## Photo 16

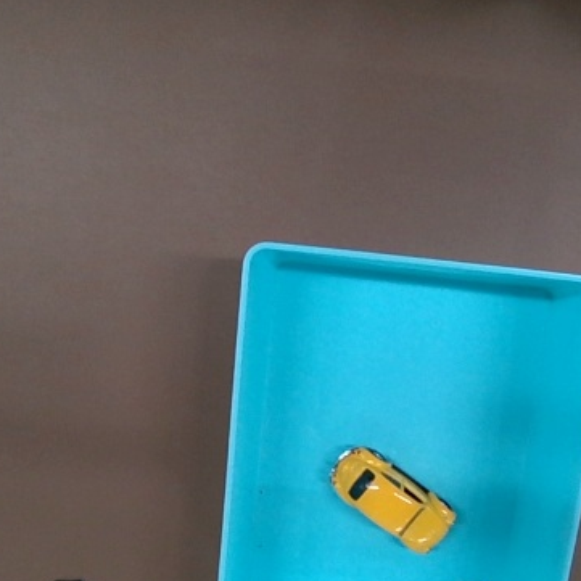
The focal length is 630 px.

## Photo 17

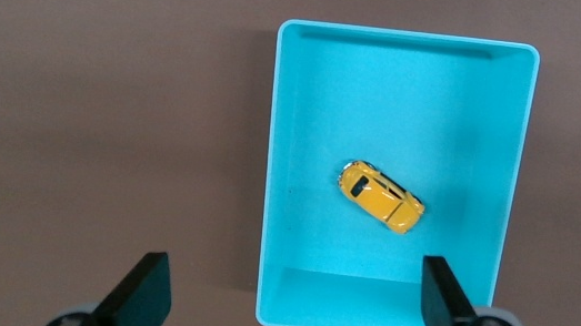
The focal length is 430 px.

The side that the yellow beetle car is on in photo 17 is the right.
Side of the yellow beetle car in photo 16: right.
